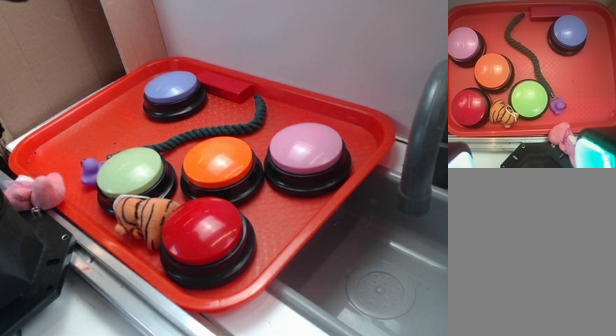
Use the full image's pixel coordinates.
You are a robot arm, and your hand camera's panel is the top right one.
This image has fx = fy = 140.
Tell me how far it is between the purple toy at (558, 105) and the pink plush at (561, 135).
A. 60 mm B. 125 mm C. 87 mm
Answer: A
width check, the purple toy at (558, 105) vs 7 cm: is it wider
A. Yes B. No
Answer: B
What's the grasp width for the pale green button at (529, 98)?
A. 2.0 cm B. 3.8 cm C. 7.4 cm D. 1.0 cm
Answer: C
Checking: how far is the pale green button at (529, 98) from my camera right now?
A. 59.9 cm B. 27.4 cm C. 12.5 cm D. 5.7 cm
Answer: B
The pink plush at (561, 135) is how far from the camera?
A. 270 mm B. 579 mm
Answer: A
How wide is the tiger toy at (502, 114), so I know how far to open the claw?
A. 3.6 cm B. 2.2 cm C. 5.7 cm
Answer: C
